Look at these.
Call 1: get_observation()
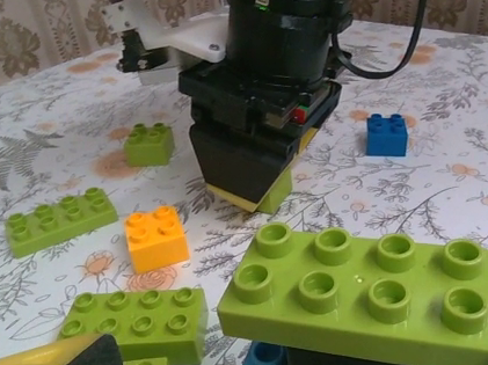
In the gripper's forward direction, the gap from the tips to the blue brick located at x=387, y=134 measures 267 mm.
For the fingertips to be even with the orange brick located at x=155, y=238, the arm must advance 150 mm.
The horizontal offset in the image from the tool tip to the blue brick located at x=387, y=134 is 64 mm to the right.
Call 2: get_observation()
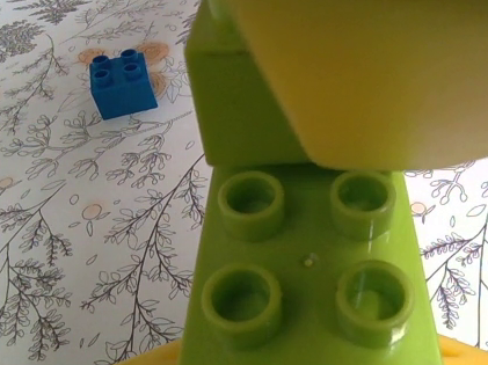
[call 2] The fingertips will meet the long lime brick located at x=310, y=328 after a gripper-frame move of 1 mm to the left, 34 mm up and 29 mm back.
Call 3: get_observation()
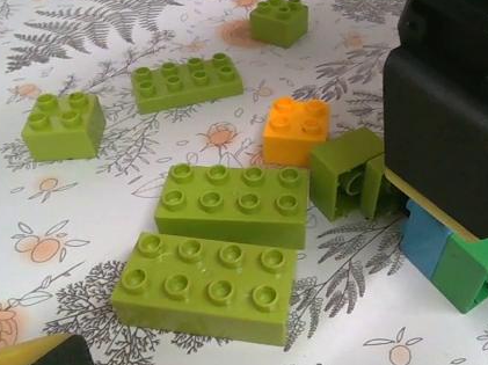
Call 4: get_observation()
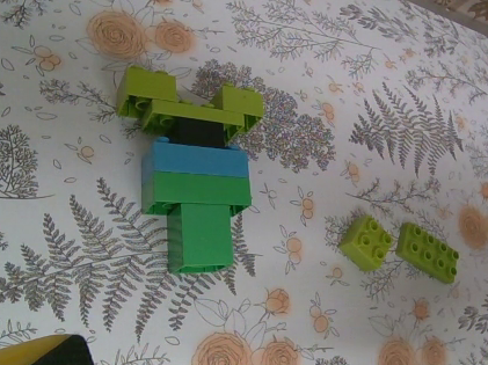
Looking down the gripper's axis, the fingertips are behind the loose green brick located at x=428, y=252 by 263 mm.
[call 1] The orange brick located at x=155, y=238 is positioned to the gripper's left.
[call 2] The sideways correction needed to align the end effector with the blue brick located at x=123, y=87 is 100 mm to the left.
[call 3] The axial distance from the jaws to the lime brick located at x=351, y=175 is 109 mm.
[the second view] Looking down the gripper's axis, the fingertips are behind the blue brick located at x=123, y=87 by 176 mm.
